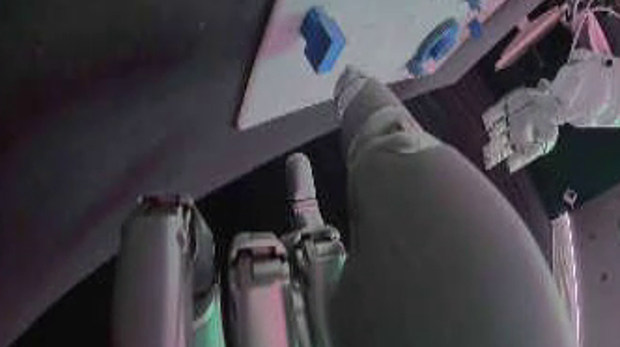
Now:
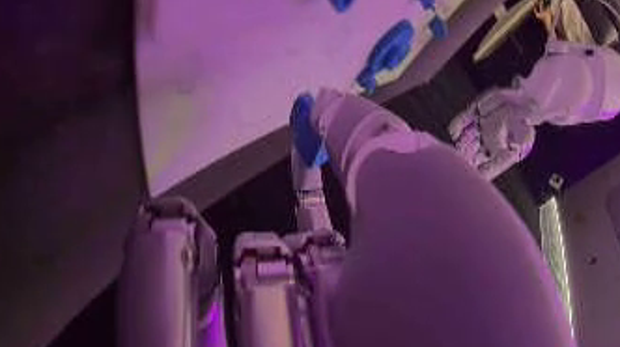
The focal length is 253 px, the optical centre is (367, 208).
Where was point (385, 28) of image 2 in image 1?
[437, 22]
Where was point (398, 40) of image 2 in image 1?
[447, 33]
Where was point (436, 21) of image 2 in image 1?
[474, 23]
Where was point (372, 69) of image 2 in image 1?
[421, 58]
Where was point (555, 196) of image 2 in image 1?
[568, 212]
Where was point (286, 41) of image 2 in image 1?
[376, 14]
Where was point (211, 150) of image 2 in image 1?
[295, 97]
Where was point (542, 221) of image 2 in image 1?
[554, 236]
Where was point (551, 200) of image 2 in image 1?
[564, 215]
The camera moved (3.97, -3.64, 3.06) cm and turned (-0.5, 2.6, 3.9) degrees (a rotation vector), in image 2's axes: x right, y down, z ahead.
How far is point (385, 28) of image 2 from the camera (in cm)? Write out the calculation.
Same point in image 1: (437, 22)
Lens distortion: too large to triangulate
Estimated depth ≈ 22.1 cm
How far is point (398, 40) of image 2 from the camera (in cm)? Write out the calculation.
Same point in image 1: (447, 33)
Lens distortion: too large to triangulate
Estimated depth ≈ 23.5 cm
